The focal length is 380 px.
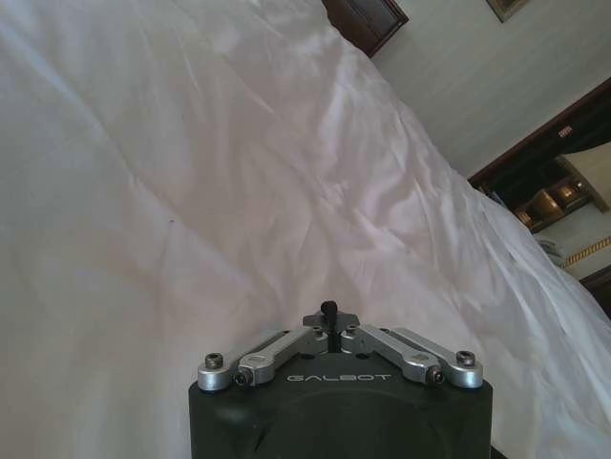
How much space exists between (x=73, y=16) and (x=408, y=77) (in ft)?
11.274

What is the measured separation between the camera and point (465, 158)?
139.97 inches

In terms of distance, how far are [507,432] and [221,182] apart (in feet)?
1.057

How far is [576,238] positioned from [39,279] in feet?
9.324

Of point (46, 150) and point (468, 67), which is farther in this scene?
point (468, 67)

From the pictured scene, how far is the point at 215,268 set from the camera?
201 millimetres

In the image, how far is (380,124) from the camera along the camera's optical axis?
0.745m

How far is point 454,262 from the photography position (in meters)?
0.584

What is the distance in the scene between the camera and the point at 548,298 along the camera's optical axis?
3.308 ft

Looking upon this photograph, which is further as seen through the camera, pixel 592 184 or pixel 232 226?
pixel 592 184

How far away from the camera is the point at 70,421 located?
116mm

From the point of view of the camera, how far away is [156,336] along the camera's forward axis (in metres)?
0.155

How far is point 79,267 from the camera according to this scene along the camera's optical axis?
0.144 meters

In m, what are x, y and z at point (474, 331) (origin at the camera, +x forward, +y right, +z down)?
(0.405, 0.180, 0.104)

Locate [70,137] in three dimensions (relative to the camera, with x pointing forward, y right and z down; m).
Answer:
(0.161, -0.102, -0.042)

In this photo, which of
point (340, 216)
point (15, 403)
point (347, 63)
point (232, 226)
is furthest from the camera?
point (347, 63)

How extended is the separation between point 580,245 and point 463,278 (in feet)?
7.401

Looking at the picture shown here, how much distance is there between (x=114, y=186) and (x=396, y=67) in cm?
345.1

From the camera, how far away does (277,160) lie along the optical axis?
32.0 centimetres

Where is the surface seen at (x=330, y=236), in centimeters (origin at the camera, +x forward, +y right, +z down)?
(33.0, 2.1, 0.2)

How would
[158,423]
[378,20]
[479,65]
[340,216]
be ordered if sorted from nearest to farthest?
[158,423]
[340,216]
[378,20]
[479,65]

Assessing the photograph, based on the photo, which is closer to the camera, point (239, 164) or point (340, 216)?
point (239, 164)

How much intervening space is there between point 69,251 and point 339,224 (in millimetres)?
247
